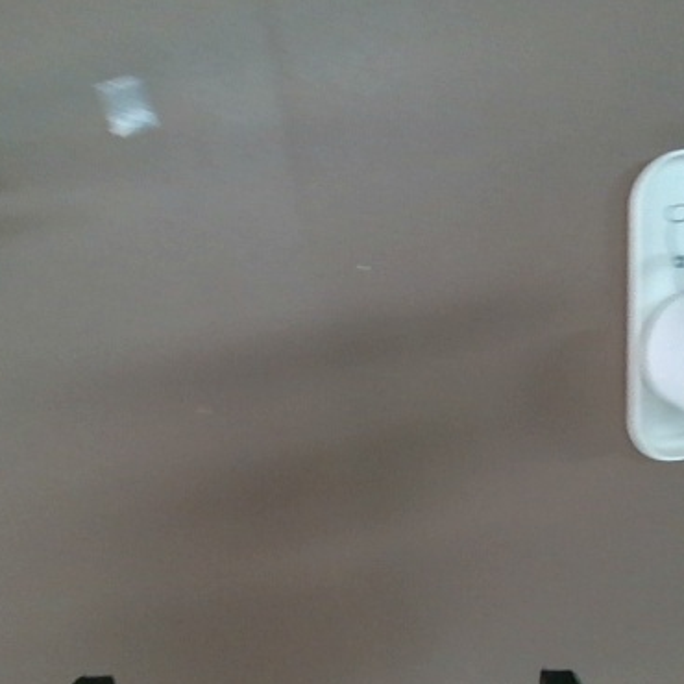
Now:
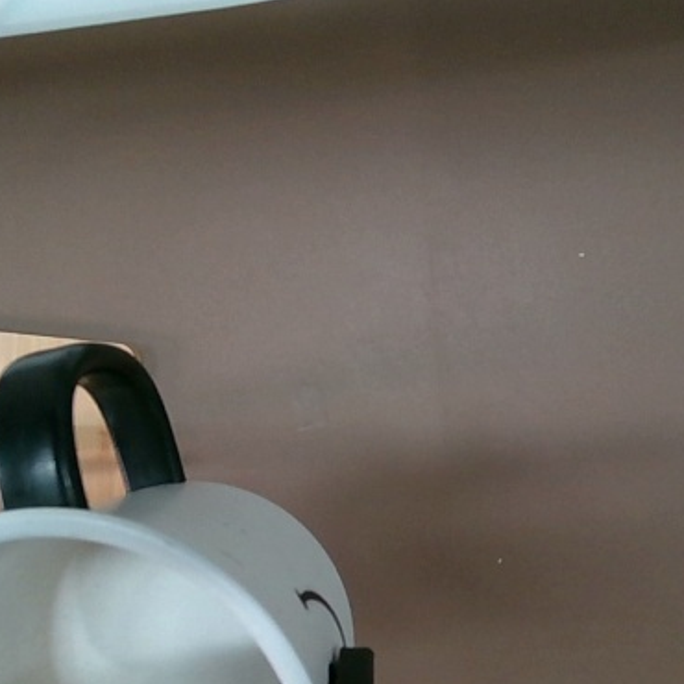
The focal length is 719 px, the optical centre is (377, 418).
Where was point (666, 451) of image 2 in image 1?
[526, 126]
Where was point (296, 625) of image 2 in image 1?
moved
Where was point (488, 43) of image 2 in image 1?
out of view
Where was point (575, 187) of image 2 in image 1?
out of view
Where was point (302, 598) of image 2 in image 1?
moved
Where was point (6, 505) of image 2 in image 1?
moved
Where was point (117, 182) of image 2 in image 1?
out of view
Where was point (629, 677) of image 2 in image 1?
[502, 372]
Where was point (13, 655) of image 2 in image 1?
out of view
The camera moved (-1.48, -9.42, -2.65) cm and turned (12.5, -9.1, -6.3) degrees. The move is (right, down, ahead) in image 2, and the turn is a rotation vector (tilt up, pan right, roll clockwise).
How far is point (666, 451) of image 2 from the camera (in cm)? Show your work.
Match in image 1: (526, 126)
Lens distortion: small
Corrected for the turn = (526, 126) rotated by (-12.5, 9.1, 6.3) degrees = (660, 310)
Disparity in y = 310 - 451 = -141 px
Pixels from centre = 310 - 418 = -108 px
Depth = (focal length × move down - pixels from centre × move ahead) / disparity = (719 × (-9.42) - (-108) × (-2.65)) / (-141) = (-6772.98 - 286.2) / (-141) = -7059.18 / (-141) = 50.1 cm
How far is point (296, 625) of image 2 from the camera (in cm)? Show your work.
Match in image 1: it moved, so can't triangulate
Estimated depth ≈ 13.5 cm
